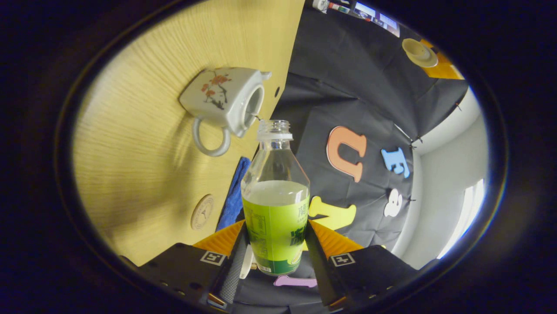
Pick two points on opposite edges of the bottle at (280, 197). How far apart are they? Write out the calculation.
Real size ≈ 5.5 cm
Endpoints: (242, 197), (309, 197)
Size in the image = 309 - 242 = 67 px
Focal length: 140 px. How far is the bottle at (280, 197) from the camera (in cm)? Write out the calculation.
Distance from the camera = focal length × real size / size in the image = 140 × 5.5 / 67 = 11.5 cm
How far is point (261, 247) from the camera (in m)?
0.107
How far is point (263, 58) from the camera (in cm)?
27.5
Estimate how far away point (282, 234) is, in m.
0.102
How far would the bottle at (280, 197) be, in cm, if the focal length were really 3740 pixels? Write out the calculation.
Distance from the camera = focal length × real size / size in the image = 3740 × 5.5 / 67 = 307.0 cm
